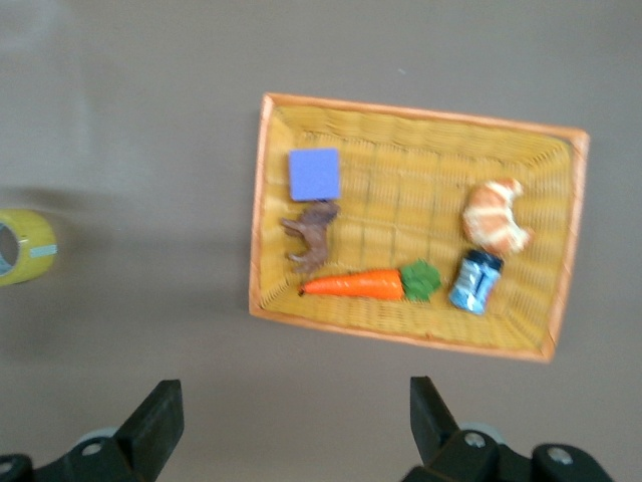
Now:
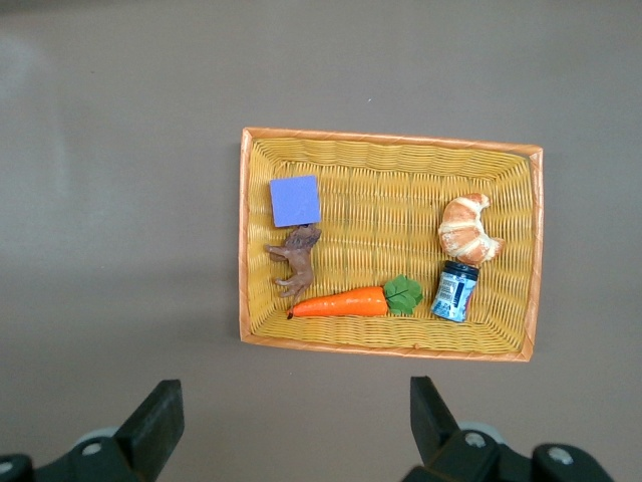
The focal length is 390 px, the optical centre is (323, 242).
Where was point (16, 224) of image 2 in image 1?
[36, 180]
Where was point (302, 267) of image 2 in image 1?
[317, 244]
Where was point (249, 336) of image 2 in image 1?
[258, 310]
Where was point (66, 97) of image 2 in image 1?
[88, 53]
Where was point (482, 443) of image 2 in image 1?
on the gripper
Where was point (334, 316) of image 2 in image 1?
[347, 297]
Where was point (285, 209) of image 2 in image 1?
[303, 182]
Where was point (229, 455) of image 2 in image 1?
[232, 424]
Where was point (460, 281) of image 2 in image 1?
[482, 271]
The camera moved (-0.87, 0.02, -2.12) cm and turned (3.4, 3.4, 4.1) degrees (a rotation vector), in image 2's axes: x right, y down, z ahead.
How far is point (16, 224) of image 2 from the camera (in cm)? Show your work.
In image 1: (36, 180)
Lens distortion: small
Without the rotation = (36, 180) rotated by (-3.4, -3.4, -4.1) degrees = (-2, 223)
Parallax in x = -2 - 16 = -18 px
Pixels from centre = -2 - 323 = -325 px
Depth = (focal length * move right - pixels from centre * move ahead) / parallax = (390 * (-0.87) - (-325) * (-2.12)) / (-18) = (-339.3 - 689) / (-18) = -1028.3 / (-18) = 57.1 cm
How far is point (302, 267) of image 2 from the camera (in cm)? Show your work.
In image 1: (317, 244)
Lens distortion: small
Without the rotation = (317, 244) rotated by (-3.4, -3.4, -4.1) degrees = (295, 268)
Parallax in x = 295 - 302 = -7 px, too small to triangulate
Depth ~ 54.2 cm
